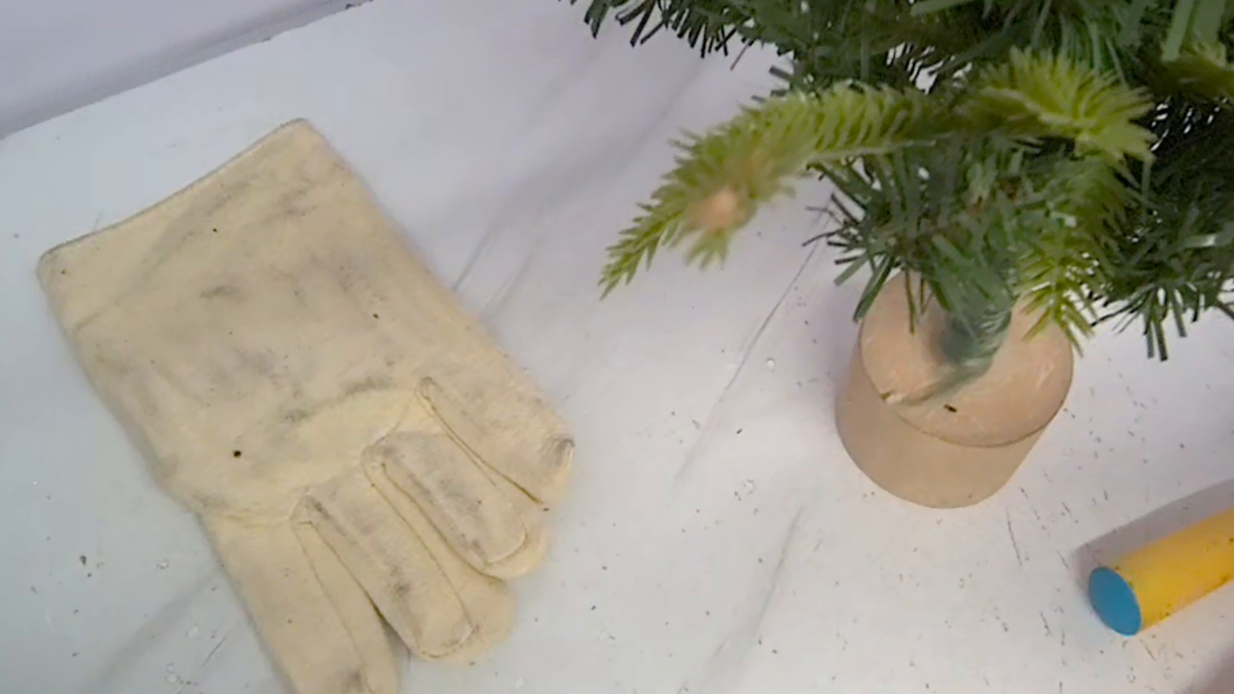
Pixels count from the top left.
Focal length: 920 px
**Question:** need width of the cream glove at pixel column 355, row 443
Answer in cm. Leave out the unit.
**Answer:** 12.9

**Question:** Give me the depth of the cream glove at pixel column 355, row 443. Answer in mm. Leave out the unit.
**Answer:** 363

